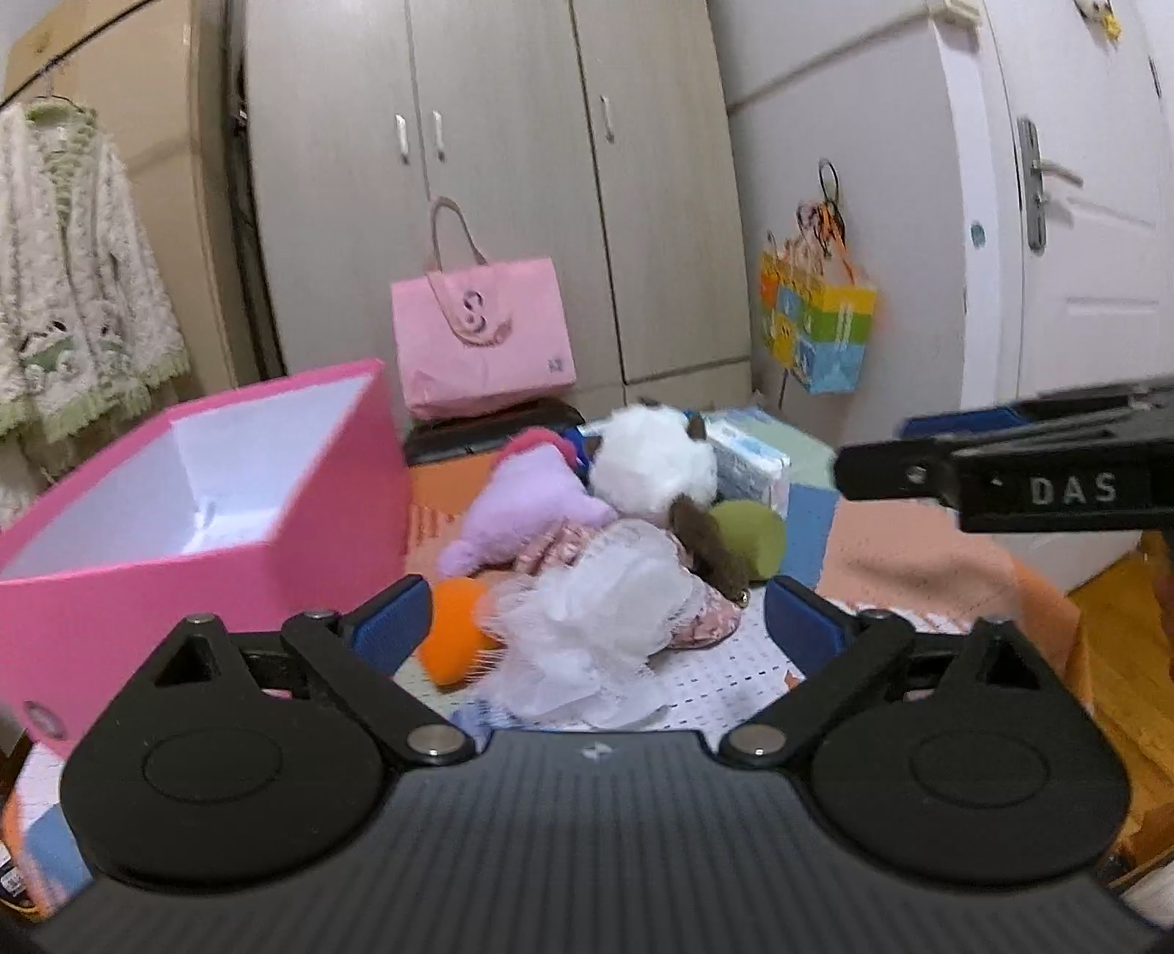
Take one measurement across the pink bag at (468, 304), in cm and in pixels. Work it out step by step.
Real size ≈ 31.5 cm
Edge pixels: (393, 319), (558, 287)
Size in the image = √((558 - 393)² + (319 - 287)²) = 168 px
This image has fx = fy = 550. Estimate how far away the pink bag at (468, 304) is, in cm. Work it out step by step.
Depth = focal length × real size / size in the image = 550 × 31.5 / 168 = 103.1 cm
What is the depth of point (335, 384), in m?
0.389
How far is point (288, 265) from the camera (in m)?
0.916
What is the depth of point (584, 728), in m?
0.198
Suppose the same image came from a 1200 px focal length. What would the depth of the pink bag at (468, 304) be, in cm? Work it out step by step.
Depth = focal length × real size / size in the image = 1200 × 31.5 / 168 = 225.0 cm
